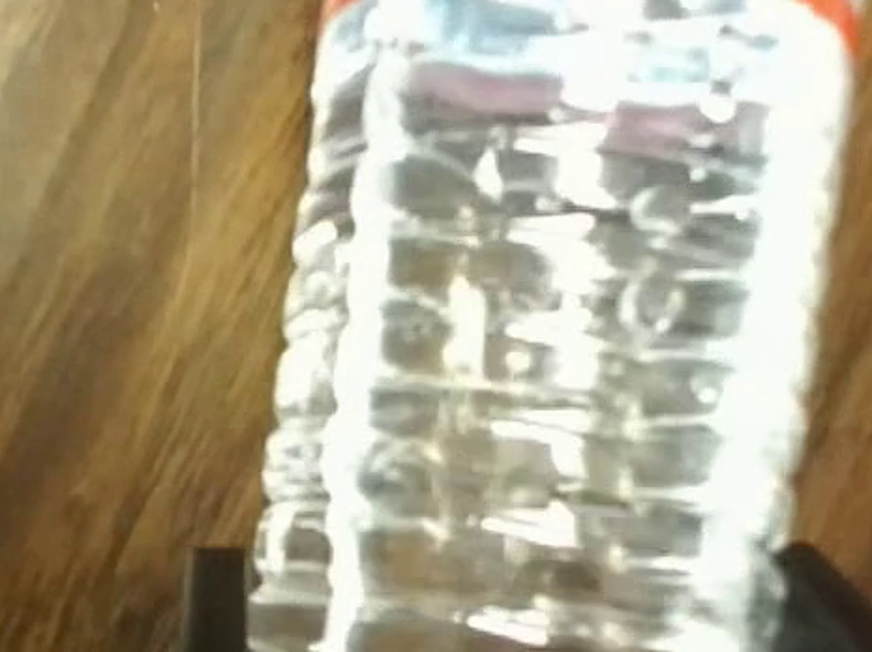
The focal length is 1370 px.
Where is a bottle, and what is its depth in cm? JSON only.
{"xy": [582, 88], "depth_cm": 13.7}
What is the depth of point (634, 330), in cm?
13.7
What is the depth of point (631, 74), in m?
0.137
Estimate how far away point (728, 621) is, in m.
0.141
